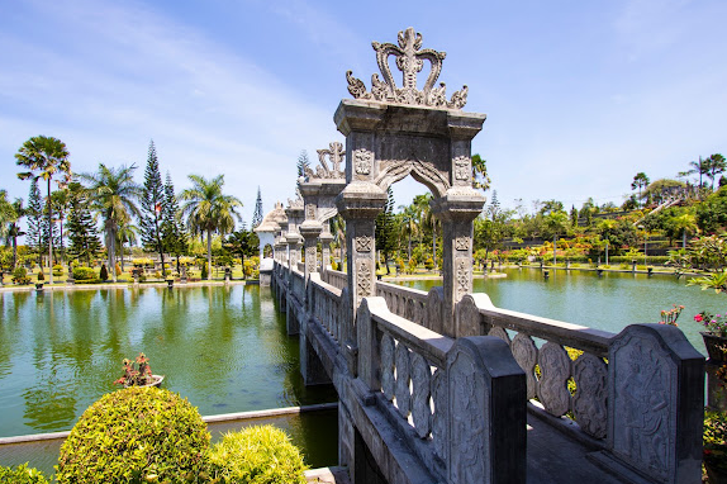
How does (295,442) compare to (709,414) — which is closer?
(709,414)

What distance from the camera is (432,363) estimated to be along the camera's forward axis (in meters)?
3.03

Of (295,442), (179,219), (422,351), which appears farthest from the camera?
(179,219)

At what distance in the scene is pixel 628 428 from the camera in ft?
8.78

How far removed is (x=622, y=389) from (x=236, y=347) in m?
13.0

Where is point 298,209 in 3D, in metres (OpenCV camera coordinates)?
(-2.59, -1.27, 15.82)

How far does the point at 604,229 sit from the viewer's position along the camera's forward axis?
58181mm

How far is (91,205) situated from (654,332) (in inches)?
1702

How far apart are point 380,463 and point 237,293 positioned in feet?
88.3

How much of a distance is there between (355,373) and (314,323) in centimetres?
437

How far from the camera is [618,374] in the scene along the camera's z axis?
2.73 m

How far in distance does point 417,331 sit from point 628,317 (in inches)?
693

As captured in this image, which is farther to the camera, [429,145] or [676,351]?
[429,145]

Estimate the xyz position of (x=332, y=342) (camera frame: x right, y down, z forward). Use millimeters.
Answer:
(-581, 1868, 7368)

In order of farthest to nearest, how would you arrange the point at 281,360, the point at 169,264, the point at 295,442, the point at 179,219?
1. the point at 169,264
2. the point at 179,219
3. the point at 281,360
4. the point at 295,442

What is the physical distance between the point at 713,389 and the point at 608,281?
3166 cm

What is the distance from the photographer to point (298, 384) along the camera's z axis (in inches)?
412

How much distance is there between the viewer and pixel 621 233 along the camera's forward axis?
5704 centimetres

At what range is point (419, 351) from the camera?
10.5ft

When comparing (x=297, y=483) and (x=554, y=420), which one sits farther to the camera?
(x=297, y=483)

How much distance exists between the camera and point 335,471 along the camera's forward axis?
545cm

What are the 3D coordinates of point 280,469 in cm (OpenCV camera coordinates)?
(-94, 256, 442)

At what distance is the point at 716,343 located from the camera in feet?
18.2
